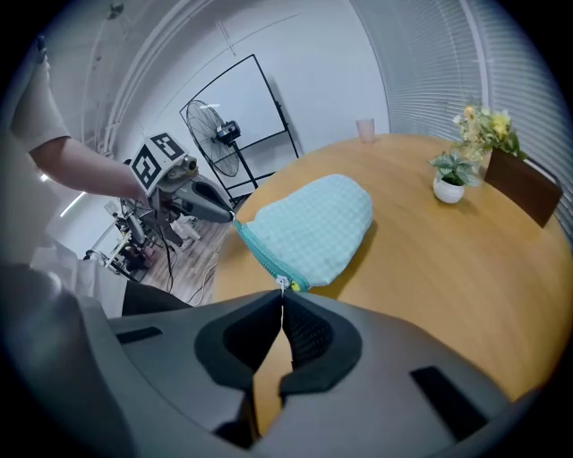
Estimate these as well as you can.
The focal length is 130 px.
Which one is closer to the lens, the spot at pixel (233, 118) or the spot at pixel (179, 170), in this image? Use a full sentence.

Weighing the spot at pixel (233, 118) against the spot at pixel (179, 170) for camera distance, the nearer is the spot at pixel (179, 170).

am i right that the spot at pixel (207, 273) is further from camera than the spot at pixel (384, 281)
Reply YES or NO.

YES.

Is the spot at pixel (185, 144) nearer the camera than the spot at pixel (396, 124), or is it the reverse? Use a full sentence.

When the spot at pixel (185, 144) and the spot at pixel (396, 124) are compared by distance to the camera, the closer is the spot at pixel (396, 124).

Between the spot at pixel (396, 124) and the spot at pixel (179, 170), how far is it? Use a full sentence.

The Euclidean distance from the spot at pixel (179, 170) to the spot at pixel (396, 124) measures 68.6 in.

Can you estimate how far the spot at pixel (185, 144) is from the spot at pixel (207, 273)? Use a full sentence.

Between the spot at pixel (207, 273) and the spot at pixel (185, 144), the distance is 93.3 in.

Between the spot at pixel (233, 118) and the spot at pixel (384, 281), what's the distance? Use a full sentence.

The spot at pixel (384, 281) lies at a distance from the spot at pixel (233, 118) of about 78.6 in.

